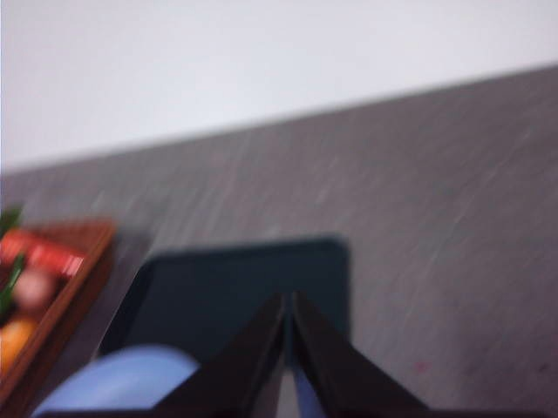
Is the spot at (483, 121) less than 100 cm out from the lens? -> yes
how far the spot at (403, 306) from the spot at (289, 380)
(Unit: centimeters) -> 12.8
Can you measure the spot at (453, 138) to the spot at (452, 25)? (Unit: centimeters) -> 20.9
